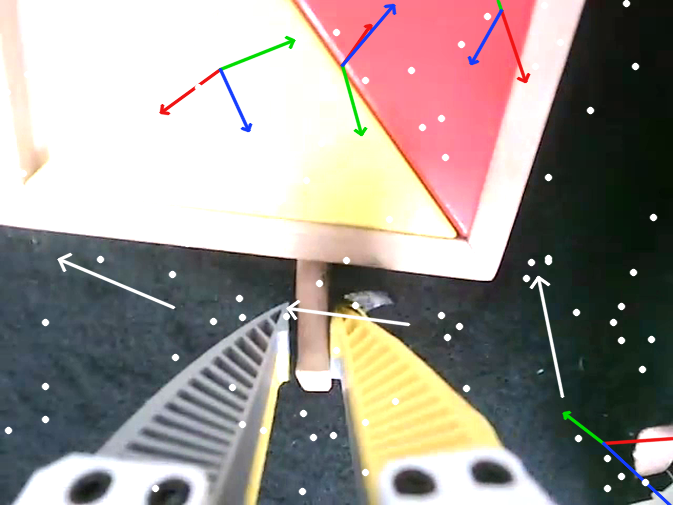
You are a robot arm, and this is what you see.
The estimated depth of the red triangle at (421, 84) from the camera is 10.3 cm.
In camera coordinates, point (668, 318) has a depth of 13.3 cm.
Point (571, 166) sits 11.6 cm from the camera.
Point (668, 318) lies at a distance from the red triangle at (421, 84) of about 9.8 cm.
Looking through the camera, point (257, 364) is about 10.5 cm away.
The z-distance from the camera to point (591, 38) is 10.4 cm.
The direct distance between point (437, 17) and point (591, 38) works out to 3.5 cm.
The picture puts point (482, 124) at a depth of 10.6 cm.
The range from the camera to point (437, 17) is 9.8 cm.
